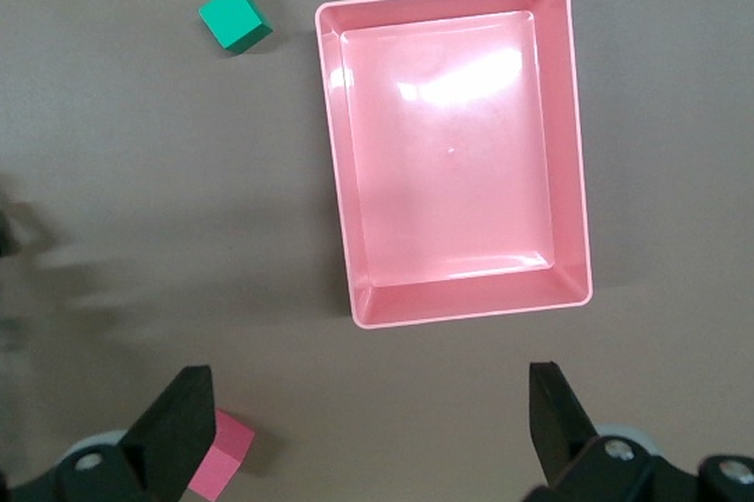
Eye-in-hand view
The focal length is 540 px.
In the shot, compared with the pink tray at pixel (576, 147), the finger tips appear lower.
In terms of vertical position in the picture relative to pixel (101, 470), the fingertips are further up.
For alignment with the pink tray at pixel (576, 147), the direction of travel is right.
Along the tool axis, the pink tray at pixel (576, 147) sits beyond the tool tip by 0.372 m.
